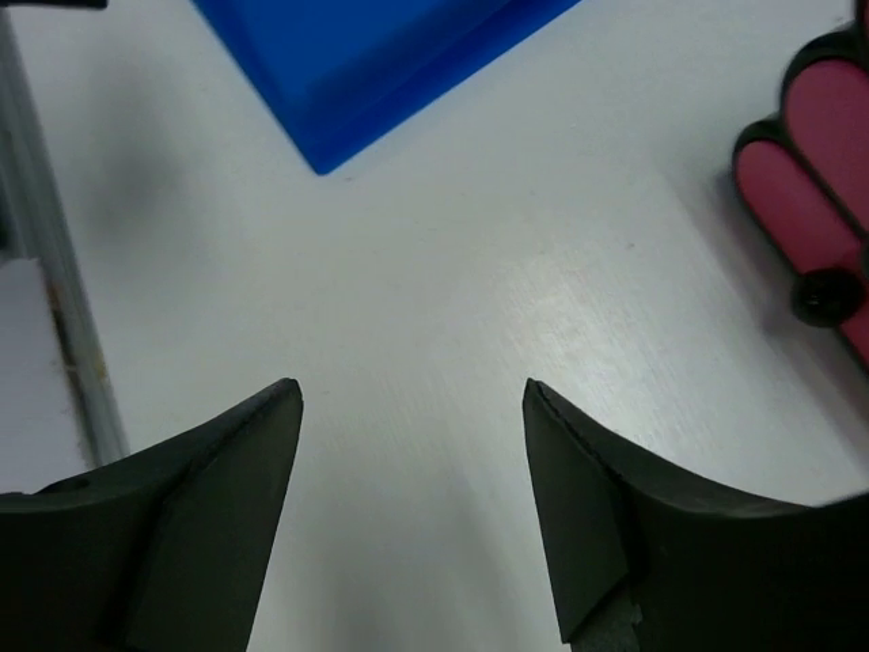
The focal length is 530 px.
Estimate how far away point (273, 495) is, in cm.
12.4
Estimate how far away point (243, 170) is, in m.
0.373
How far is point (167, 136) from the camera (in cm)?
39.0
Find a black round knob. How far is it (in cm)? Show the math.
Position in the image: (828, 298)
Opposite edges: (828, 268), (828, 326)
Size in the image = 326 - 268 = 58 px
True size: about 2.9 cm
Depth = focal length * true size / size in the image = 530 * 2.9 / 58 = 26.5 cm
